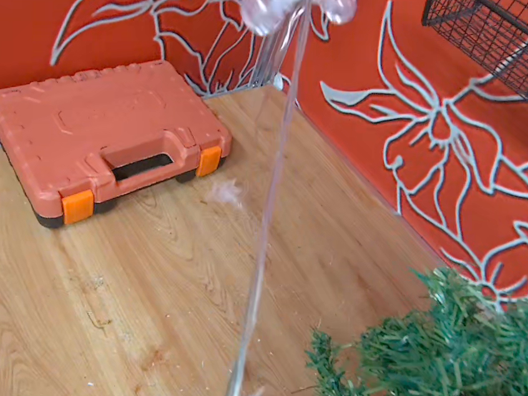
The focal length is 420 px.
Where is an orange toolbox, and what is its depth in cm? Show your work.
Position in the image: (97, 133)
Edge pixels: (12, 165), (198, 97)
Apparent size = sqrt((198 - 12)^2 + (165 - 97)^2) = 198 px
Actual size: about 26.4 cm
Distance = focal length * actual size / apparent size = 420 * 26.4 / 198 = 56.0 cm
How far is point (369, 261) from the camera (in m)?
0.580
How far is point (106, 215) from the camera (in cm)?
52.1
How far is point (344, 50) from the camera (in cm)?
67.7
